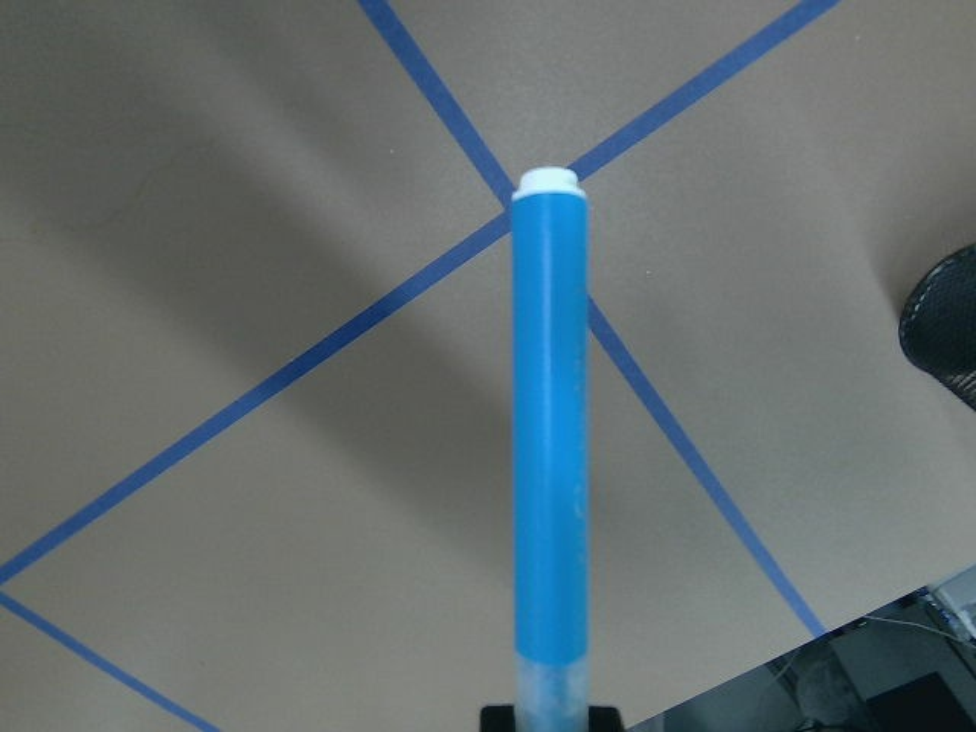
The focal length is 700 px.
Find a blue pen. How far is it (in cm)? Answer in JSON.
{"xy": [546, 202], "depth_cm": 11.5}
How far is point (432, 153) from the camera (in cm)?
32.5
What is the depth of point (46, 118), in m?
0.299
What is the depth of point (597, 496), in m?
0.444
